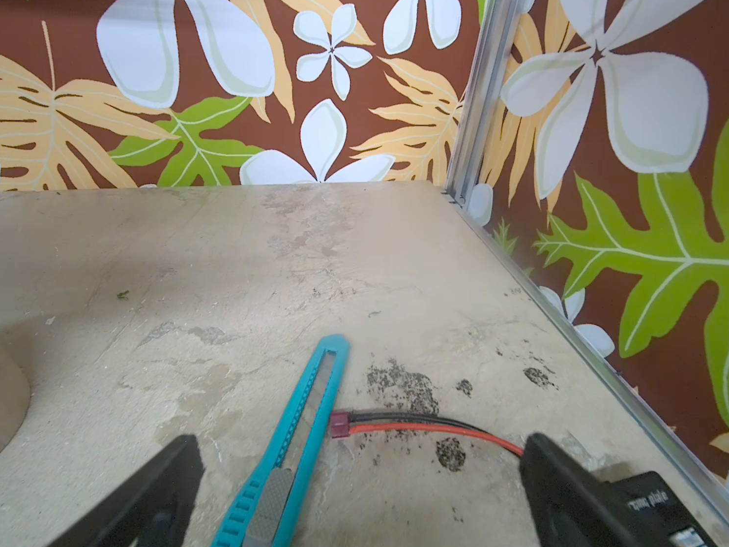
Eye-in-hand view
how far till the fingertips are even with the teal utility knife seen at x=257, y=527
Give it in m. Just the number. 0.025
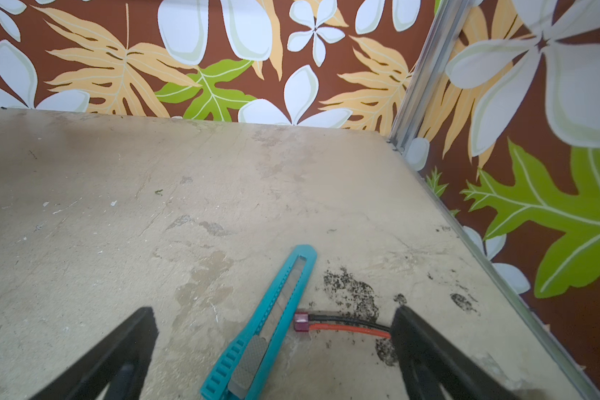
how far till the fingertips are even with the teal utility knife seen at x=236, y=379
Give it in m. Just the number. 0.025
